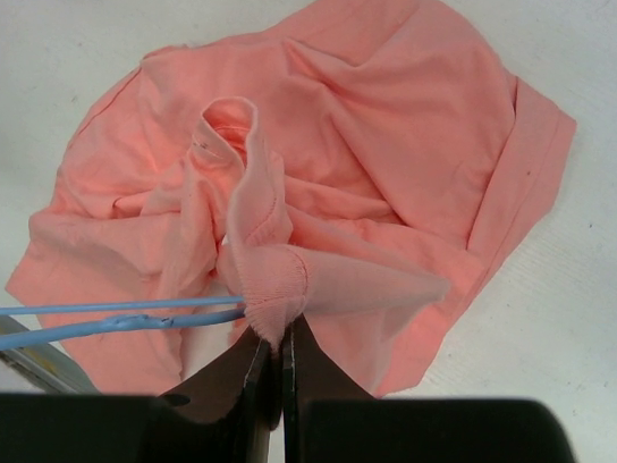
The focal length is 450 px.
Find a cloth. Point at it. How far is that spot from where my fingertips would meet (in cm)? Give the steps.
Where the fingertips would meet: pixel (282, 316), depth ≈ 14.9 cm
Cloth: pixel (341, 160), depth ≈ 33.3 cm
Forward = object depth - fingertip depth = 33.3 - 14.9 = 18.4 cm
Right of the fingertips ≈ 3.7 cm
Down from the fingertips ≈ -9.6 cm
Straight-line distance = sqrt(forward^2 + right^2 + down^2) = sqrt(18.4^2 + 3.7^2 + (-9.6)^2) = 21.1 cm
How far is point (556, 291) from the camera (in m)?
0.329
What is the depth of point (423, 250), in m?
0.314
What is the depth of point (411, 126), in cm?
31.9
